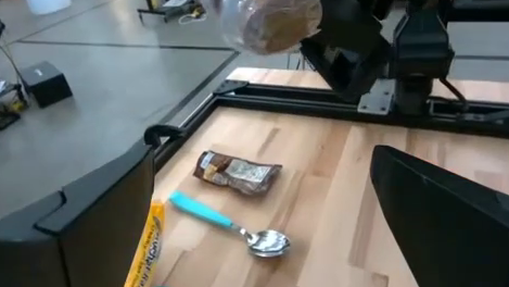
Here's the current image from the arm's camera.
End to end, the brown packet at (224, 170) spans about 117 millimetres.
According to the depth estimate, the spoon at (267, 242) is 410 millimetres from the camera.
